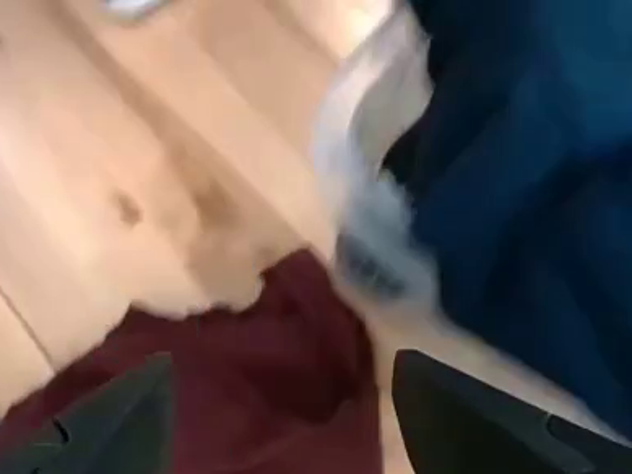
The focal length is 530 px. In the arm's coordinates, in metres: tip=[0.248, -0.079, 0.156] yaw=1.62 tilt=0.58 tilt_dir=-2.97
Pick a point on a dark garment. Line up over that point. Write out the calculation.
Dark garment: at (275, 367)
Going straight down, the gripper lands at: (291, 397)
Error right in the image ≈ -0.007 m
Error up in the image ≈ 0.013 m
Image right, in the arm's axes = (cos(yaw), sin(yaw)) = (cos(1.62), sin(1.62)) = (-0.049, 0.999)
Image up, in the arm's axes = (-sin(yaw), cos(yaw)) = (-0.999, -0.049)
Move = error right · image right + error up · image up = -0.007 · (-0.049, 0.999) + 0.013 · (-0.999, -0.049) = (-0.013, -0.008) m
Target = tip + move = (0.248, -0.079) + (-0.013, -0.008) = (0.235, -0.087) m
Length of the move = √((-0.013)² + (-0.008)²) = 0.015 m
Lined up before the move (within 0.02 m)? 0.015 < 0.02, so yes
